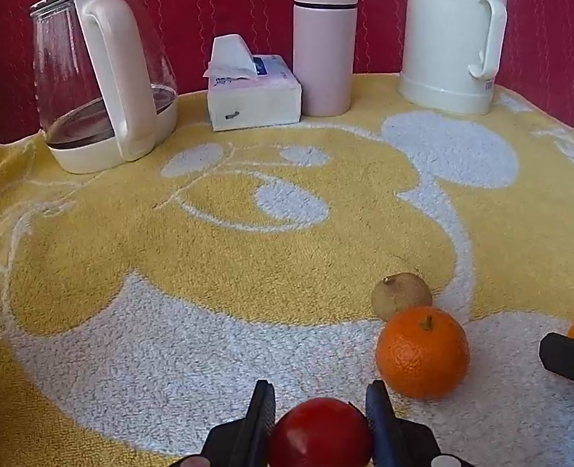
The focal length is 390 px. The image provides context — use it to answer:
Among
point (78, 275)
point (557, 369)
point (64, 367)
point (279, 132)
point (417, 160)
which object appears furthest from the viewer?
point (279, 132)

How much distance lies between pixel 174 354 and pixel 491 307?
16.8 centimetres

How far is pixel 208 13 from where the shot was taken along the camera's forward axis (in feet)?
2.206

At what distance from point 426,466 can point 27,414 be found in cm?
18.3

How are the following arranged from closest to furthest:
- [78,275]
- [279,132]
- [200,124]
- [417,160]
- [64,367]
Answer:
1. [64,367]
2. [78,275]
3. [417,160]
4. [279,132]
5. [200,124]

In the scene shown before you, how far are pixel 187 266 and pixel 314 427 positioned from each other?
0.153 meters

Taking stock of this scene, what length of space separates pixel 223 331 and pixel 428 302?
102mm

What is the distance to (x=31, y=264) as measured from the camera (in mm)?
230

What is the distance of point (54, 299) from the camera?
8.24 inches

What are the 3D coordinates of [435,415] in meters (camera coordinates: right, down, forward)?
(0.063, 0.076, 0.143)

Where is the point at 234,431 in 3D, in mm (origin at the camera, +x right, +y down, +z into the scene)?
(-14, 50, 90)

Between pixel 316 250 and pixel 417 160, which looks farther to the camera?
pixel 417 160

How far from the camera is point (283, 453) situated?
0.091 metres

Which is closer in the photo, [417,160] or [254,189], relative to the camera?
[254,189]

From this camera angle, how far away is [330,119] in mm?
397

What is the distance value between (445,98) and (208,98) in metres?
0.274

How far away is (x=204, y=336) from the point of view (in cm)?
18.6

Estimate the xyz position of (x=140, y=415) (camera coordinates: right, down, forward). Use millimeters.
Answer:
(-67, 78, 151)

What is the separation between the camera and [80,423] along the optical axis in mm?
146

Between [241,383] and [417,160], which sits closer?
[241,383]

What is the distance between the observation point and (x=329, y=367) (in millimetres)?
168

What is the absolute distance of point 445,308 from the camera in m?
0.191

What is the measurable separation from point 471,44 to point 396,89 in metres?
0.134
